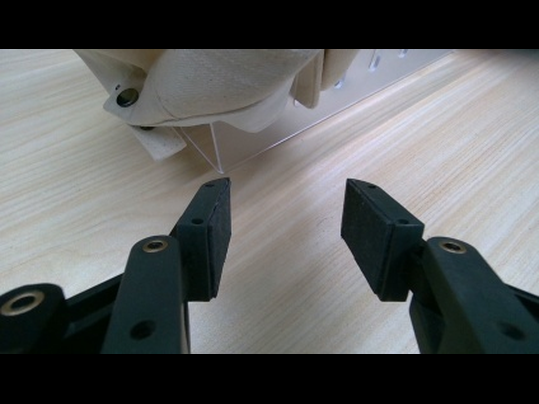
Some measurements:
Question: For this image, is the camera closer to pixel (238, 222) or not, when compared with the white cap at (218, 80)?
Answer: No

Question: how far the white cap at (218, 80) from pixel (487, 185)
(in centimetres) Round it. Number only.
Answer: 20

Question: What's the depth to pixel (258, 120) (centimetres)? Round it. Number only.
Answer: 11

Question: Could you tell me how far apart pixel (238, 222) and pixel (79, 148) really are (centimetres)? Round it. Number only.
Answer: 14

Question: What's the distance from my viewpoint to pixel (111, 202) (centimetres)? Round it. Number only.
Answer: 18

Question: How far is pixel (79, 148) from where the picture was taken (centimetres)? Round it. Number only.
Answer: 21

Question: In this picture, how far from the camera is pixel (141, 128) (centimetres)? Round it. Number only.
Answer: 14

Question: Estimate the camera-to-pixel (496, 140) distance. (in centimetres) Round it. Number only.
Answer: 21

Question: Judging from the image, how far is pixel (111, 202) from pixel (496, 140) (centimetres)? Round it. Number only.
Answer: 29

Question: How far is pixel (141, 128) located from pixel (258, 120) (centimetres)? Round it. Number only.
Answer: 7

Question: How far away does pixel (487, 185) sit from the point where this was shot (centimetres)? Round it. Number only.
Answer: 19

